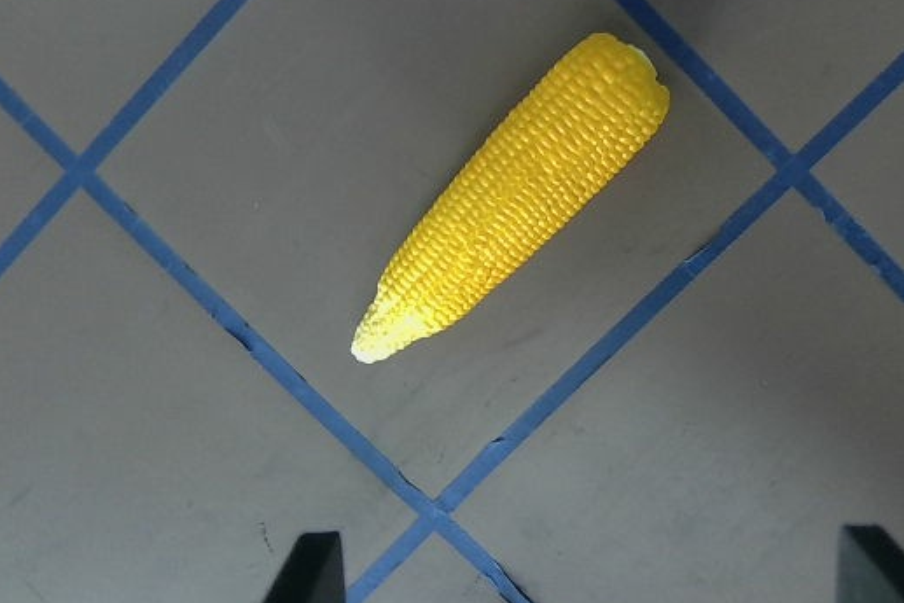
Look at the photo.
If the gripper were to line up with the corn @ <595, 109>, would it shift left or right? right
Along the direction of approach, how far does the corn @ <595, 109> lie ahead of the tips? ~18 cm
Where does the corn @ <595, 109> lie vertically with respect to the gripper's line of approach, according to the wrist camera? 10 cm up
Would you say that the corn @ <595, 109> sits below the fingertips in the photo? no
